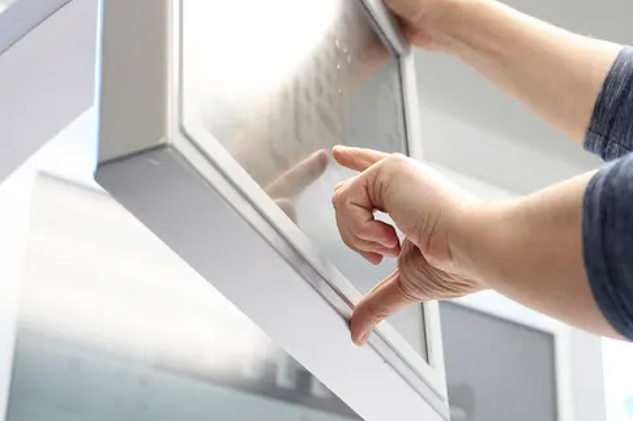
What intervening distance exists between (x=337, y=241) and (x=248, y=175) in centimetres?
14

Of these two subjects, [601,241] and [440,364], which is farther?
[440,364]

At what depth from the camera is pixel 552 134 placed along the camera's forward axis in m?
1.67

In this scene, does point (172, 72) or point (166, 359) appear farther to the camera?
point (166, 359)

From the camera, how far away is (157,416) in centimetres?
128

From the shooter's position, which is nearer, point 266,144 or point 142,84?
point 142,84

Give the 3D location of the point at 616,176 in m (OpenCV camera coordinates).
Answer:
(0.11, -0.01, 0.46)

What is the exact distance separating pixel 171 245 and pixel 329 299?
0.31ft

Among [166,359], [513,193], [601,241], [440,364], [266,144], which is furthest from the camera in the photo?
[513,193]

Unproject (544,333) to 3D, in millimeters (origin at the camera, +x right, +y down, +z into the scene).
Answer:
(285, 153, 1602)

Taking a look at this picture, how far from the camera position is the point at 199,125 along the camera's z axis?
0.53 metres

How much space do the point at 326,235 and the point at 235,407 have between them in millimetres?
673

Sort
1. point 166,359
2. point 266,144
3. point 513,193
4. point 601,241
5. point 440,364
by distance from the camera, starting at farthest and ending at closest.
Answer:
point 513,193 → point 166,359 → point 440,364 → point 266,144 → point 601,241

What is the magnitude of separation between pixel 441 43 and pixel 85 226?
53 cm

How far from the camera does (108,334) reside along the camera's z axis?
1284 mm

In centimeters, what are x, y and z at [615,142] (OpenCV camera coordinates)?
(21, -5, 88)

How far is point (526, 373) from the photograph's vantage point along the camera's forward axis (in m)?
1.57

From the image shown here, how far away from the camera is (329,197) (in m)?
0.72

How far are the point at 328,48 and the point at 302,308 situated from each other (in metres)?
0.21

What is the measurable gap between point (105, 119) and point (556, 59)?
18.6 inches

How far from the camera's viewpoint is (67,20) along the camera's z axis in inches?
32.2

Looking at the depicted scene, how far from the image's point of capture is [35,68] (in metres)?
0.84

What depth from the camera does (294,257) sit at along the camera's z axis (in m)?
0.60
